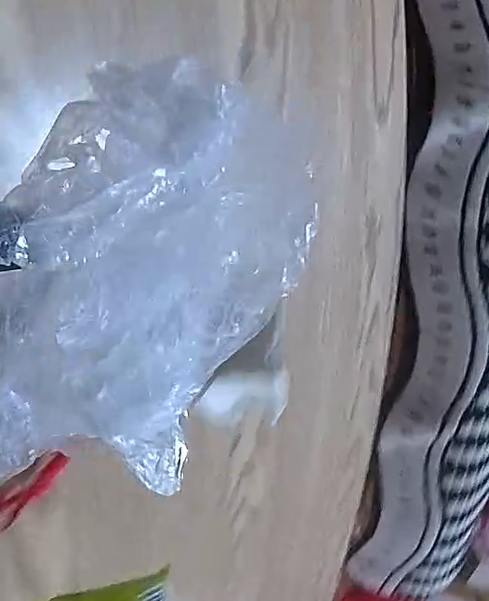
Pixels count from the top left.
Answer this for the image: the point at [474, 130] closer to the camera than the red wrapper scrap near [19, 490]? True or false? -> False
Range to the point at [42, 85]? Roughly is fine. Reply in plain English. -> 23 cm.
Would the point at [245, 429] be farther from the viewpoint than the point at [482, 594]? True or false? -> False
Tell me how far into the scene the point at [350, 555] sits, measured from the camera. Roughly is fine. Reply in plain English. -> The camera is 119 cm from the point at [350, 555].
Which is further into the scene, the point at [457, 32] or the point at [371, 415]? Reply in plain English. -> The point at [457, 32], it's more distant.
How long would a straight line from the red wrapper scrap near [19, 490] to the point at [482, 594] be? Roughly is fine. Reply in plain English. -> Estimated: 123 cm.
